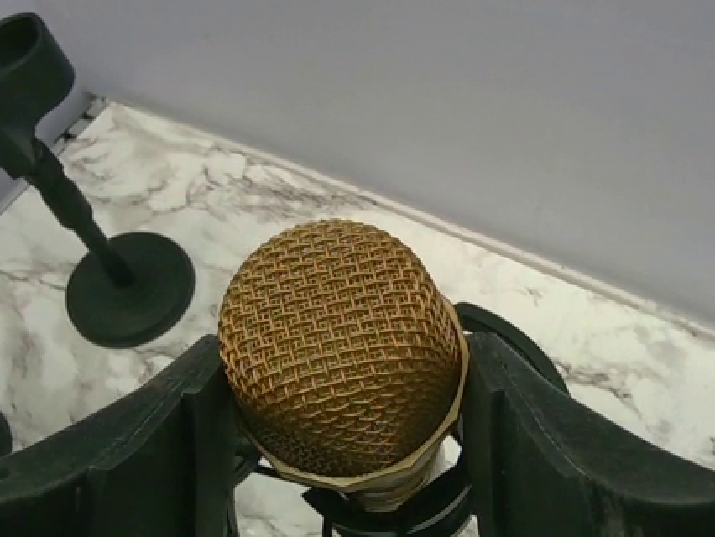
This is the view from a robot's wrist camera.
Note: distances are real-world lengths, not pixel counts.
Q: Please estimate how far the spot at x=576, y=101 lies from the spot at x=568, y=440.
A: 0.373 m.
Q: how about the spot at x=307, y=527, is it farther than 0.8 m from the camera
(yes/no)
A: No.
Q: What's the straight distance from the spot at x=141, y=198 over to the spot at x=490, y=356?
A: 0.566 m.
